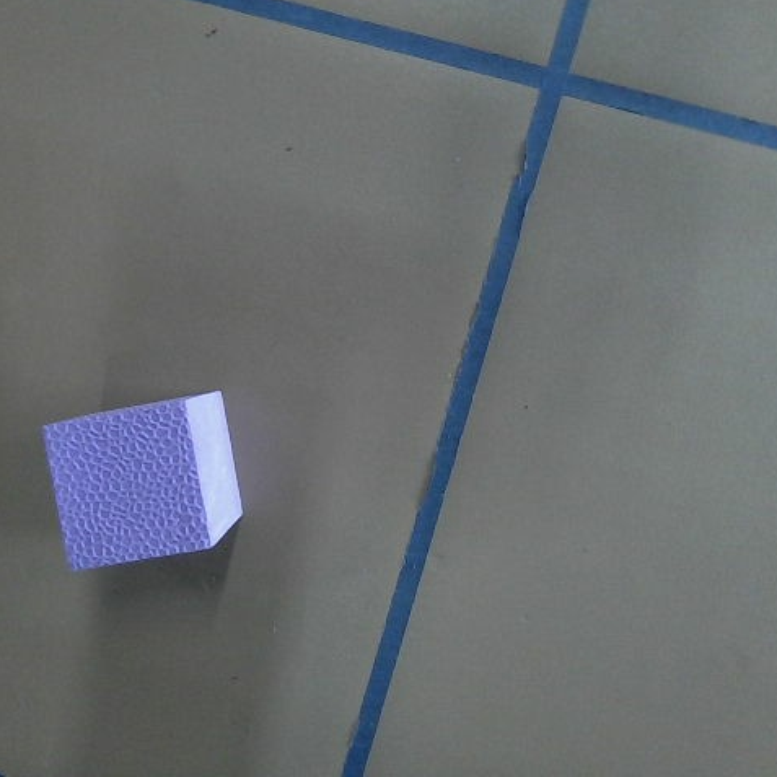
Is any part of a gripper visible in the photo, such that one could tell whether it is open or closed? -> No gripper is visible in the photo, so its state cannot be determined.
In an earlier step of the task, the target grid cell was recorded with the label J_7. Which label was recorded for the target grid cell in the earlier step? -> The label recorded for the target grid cell was J_7.
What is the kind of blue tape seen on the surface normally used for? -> Marking or masking surfaces
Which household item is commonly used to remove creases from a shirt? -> A clothes iron
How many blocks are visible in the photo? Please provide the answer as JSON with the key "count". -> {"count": 1}
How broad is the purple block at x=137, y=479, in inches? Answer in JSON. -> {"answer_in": 3.1}
